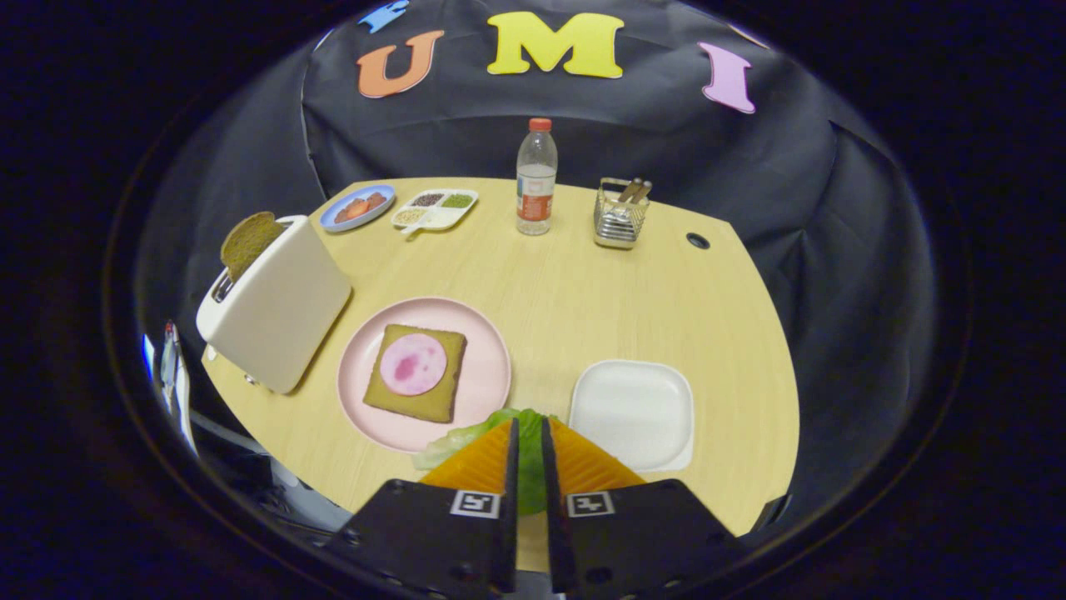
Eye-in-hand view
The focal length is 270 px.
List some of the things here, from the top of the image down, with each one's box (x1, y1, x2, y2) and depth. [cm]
1. clear plastic bottle: [516, 118, 558, 235], 33.0 cm
2. metal wire basket: [593, 178, 650, 249], 41.8 cm
3. white divided tray: [391, 188, 478, 234], 46.1 cm
4. pink round plate: [337, 298, 511, 452], 27.4 cm
5. pink ham slice: [380, 333, 447, 396], 25.0 cm
6. white square plate: [569, 360, 695, 472], 25.1 cm

